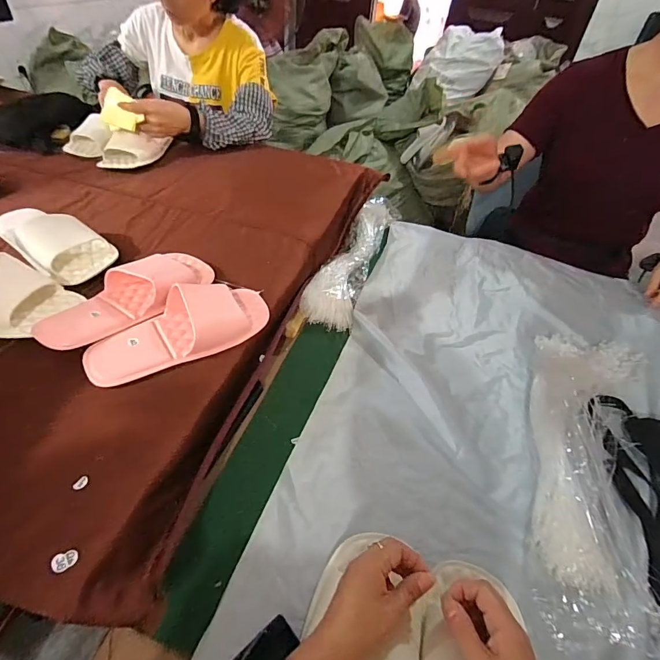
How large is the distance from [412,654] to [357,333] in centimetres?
44.9

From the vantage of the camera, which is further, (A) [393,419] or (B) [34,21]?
(B) [34,21]

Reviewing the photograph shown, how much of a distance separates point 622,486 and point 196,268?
2.253 ft

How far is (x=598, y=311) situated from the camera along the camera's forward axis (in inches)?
33.63

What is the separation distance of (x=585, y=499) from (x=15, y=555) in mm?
596

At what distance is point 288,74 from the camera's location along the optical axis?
226.9 cm

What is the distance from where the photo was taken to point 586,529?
0.444m

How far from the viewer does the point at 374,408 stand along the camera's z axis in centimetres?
60.9

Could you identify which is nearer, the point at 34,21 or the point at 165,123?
the point at 165,123

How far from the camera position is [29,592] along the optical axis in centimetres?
33.1

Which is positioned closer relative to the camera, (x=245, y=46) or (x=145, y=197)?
(x=145, y=197)

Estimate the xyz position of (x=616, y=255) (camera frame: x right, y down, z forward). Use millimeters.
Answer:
(763, -198, 1059)

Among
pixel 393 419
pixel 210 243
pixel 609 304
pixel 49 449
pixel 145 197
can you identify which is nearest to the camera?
pixel 49 449

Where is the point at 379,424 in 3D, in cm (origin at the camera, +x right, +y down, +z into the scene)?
(7.3, 14.0, 59.2)

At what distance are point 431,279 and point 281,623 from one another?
0.658 meters

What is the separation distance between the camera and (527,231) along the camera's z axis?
117.3 centimetres

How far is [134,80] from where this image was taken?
1193mm

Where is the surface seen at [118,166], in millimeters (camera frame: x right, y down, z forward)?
(-459, -354, 863)

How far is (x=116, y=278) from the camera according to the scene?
1.852 ft

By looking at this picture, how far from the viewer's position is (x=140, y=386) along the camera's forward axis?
1.545 ft

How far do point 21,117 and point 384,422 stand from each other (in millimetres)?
1128

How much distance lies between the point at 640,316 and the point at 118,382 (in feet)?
3.177

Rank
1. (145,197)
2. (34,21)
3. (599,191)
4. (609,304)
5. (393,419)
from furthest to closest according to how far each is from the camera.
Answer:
(34,21), (599,191), (609,304), (145,197), (393,419)
